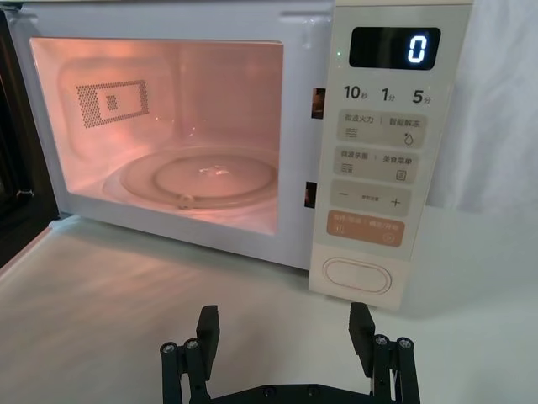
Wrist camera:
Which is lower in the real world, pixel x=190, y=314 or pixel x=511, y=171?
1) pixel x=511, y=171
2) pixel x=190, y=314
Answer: 2
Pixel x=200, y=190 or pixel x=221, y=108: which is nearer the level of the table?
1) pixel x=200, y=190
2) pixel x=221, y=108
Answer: 1
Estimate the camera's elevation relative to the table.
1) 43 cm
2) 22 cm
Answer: 2
